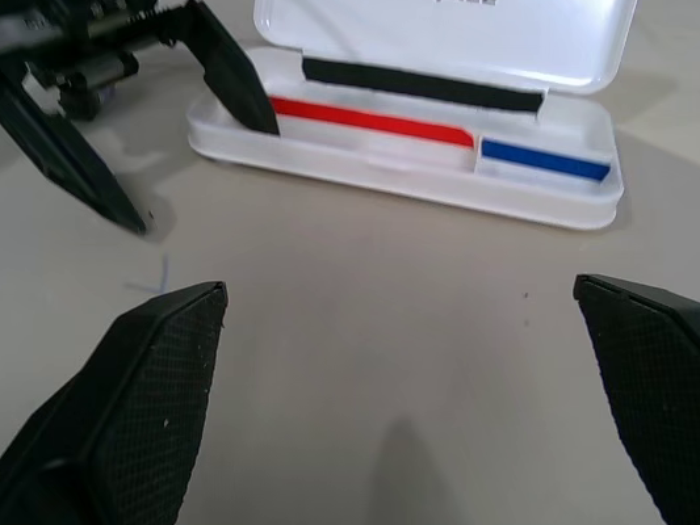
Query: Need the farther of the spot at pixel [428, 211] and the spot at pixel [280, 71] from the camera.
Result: spot at pixel [280, 71]
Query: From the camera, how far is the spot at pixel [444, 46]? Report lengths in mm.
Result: 267
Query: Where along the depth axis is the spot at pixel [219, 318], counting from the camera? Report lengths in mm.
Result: 103
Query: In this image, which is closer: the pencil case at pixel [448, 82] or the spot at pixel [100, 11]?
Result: spot at pixel [100, 11]
